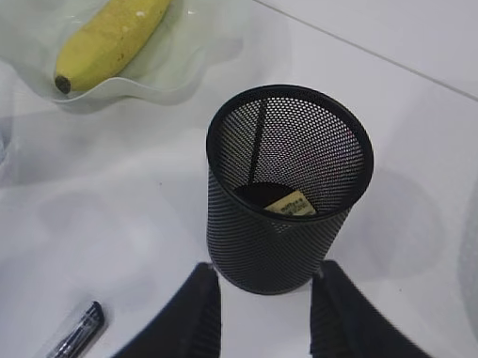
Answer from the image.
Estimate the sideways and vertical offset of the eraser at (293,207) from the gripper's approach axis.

To center the eraser at (293,207) on the tool axis, the gripper moves 0.8 in right and 2.8 in down.

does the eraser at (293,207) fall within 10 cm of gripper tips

no

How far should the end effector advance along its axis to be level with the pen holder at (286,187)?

Around 7.5 in to go.

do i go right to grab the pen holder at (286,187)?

yes

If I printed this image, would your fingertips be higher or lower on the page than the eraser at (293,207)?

The fingertips are lower in the image.

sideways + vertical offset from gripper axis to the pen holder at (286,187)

Move the gripper 0.7 in right and 2.6 in down.

